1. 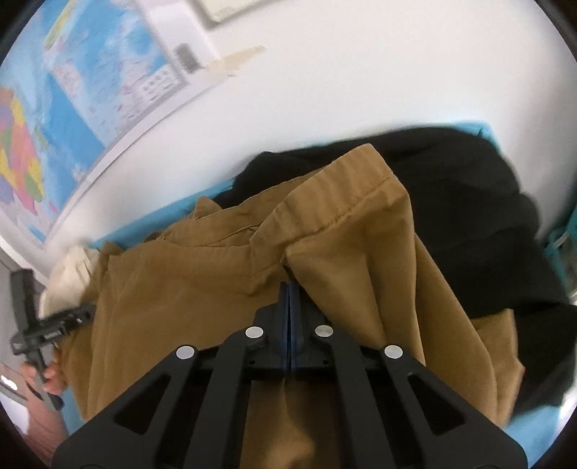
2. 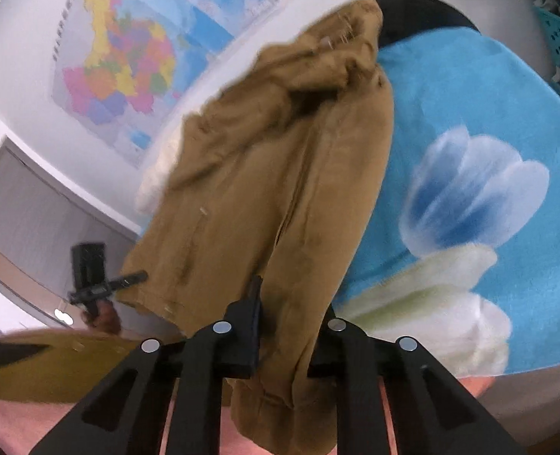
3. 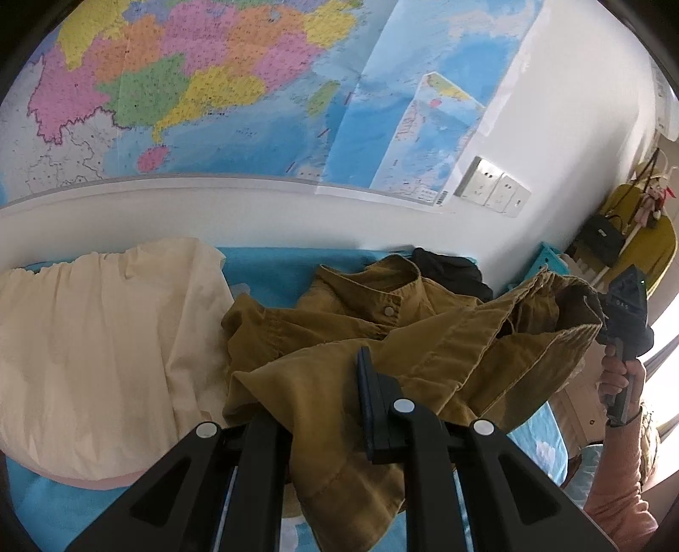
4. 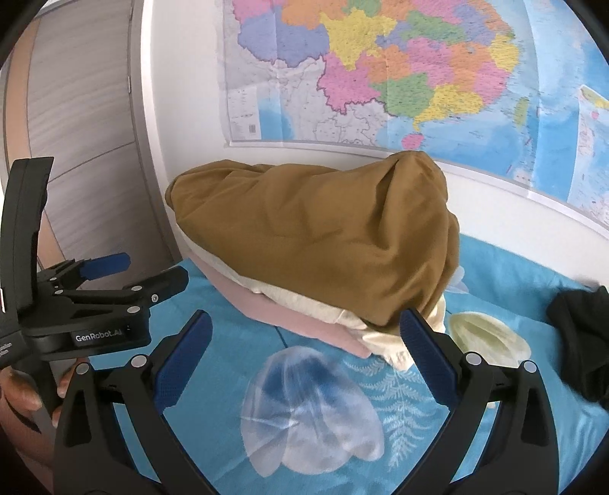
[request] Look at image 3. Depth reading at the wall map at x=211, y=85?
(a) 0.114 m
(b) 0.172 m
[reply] (b)
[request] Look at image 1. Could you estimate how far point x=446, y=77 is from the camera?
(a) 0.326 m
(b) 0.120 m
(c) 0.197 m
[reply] (b)
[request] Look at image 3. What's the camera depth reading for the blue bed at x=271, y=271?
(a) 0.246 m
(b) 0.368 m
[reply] (b)
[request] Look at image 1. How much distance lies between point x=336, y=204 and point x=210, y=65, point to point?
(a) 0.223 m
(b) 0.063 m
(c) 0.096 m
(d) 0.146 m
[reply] (d)
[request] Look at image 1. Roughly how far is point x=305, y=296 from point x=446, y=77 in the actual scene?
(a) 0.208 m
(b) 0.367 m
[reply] (a)
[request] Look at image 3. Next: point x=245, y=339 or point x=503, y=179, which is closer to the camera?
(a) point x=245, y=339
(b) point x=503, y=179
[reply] (a)
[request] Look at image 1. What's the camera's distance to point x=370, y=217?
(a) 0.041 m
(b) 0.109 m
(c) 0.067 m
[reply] (b)
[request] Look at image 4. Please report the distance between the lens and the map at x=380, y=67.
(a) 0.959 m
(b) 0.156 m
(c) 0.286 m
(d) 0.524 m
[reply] (c)
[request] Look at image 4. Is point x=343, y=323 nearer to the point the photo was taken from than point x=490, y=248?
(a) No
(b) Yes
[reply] (b)
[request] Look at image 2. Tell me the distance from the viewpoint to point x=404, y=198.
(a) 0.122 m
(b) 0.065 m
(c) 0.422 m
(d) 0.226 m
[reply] (a)
